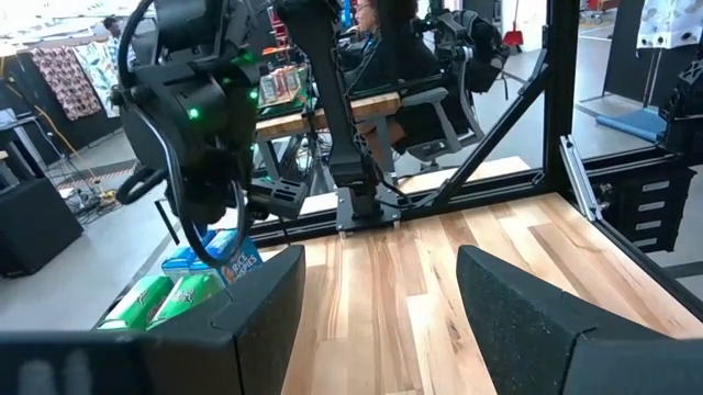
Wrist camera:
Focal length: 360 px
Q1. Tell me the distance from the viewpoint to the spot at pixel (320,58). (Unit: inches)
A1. 21.2 in

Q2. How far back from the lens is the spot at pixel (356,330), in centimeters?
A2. 49.4 cm

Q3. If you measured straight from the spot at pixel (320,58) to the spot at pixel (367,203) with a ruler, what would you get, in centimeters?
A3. 28.1 cm

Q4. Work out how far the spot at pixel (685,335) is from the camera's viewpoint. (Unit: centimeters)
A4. 38.7 cm

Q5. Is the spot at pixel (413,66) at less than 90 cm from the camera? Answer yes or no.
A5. no

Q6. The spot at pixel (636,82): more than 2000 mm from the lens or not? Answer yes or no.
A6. yes

